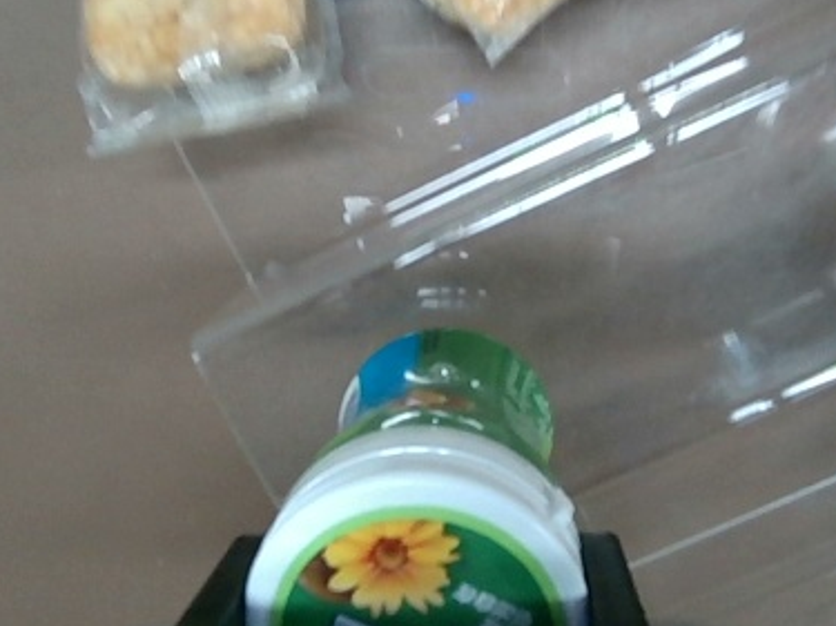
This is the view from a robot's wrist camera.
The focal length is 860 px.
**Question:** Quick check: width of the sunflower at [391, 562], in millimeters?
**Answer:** Probably around 17mm.

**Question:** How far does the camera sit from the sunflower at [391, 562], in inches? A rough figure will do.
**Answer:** Looks like 5in.

